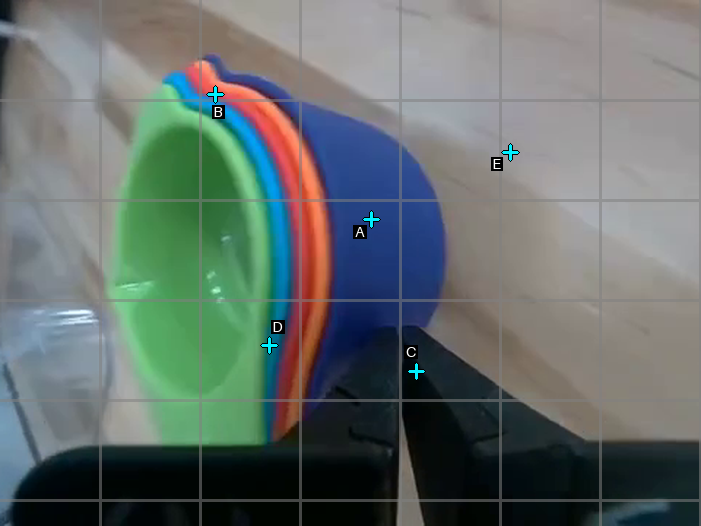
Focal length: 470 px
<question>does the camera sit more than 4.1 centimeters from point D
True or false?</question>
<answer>true</answer>
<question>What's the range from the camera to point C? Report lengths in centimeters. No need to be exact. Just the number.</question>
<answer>8</answer>
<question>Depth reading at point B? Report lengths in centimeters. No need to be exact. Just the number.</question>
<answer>11</answer>
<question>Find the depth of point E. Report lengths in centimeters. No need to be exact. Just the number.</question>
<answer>12</answer>
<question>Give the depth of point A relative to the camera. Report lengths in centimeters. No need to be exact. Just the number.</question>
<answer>11</answer>
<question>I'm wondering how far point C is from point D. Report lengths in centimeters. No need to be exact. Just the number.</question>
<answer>3</answer>
